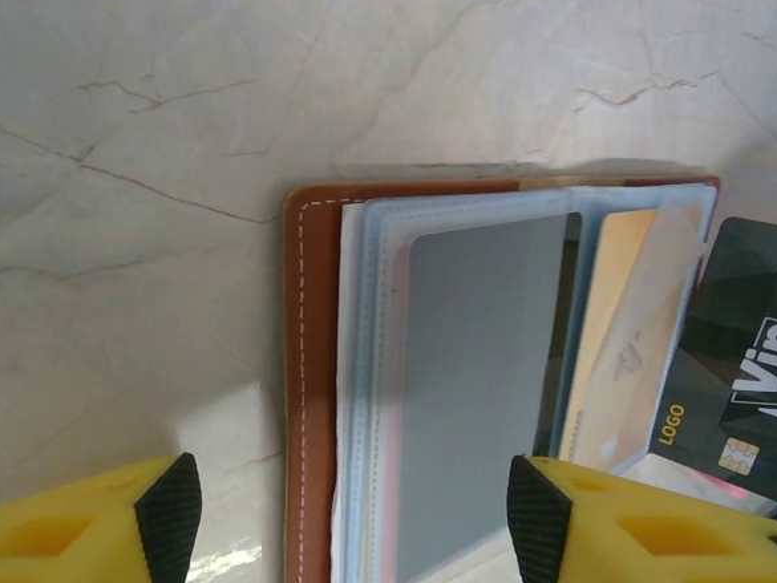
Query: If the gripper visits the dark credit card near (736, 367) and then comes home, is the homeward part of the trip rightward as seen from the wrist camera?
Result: No
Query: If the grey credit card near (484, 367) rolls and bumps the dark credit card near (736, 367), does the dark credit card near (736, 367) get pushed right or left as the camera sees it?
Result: Right
